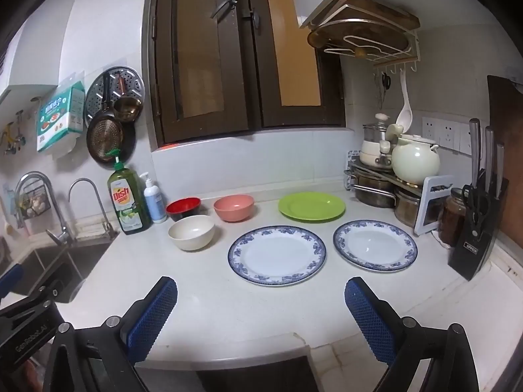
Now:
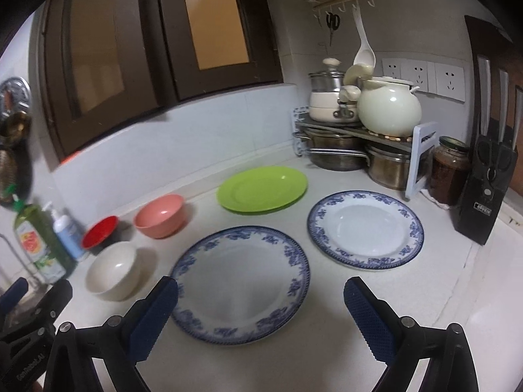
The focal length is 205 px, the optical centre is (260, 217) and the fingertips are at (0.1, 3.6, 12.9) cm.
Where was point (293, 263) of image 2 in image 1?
[316, 253]
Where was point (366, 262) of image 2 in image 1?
[363, 263]
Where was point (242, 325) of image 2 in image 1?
[272, 276]
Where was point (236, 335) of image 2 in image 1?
[268, 280]
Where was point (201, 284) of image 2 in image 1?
[253, 252]
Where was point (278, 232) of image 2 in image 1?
[313, 234]
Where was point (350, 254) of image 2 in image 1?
[355, 256]
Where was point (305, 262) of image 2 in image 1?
[324, 254]
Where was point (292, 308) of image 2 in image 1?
[306, 274]
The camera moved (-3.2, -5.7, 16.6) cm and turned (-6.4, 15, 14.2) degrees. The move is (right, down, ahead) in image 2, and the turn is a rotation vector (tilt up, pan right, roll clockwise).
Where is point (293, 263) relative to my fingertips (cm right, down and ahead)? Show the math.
In image 1: (316, 253)
Lens distortion: small
Corrected for the turn = (316, 253) rotated by (6.4, -15, -14.2) degrees = (265, 221)
Parallax in y = 221 − 263 = -42 px
Pixels from centre = 221 − 217 = 4 px
Depth = (focal length × move down − pixels from centre × move ahead) ÷ parallax = (205 × (-5.7) − 4 × 16.6) ÷ (-42) = (-1168.5 − 66.4) ÷ (-42) = -1234.9 ÷ (-42) = 29.4 cm
Right of the camera ≈ 4.8 cm
Down from the camera ≈ 6.9 cm
Offset = (right, down, depth) − fingertips = (4.8, 6.9, 29.4) − (0.1, 3.6, 12.9) = (4.7, 3.3, 16.5) cm
Between the fingers? no
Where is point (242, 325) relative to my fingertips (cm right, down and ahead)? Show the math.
In image 1: (272, 276)
Lens distortion: too large to triangulate
Depth by eye ≈ 22.5 cm
Right of the camera ≈ -2.3 cm
Down from the camera ≈ 13.3 cm
Offset = (right, down, depth) − fingertips = (-2.3, 13.3, 22.5) − (0.1, 3.6, 12.9) = (-2.4, 9.7, 9.6) cm
Between the fingers? no
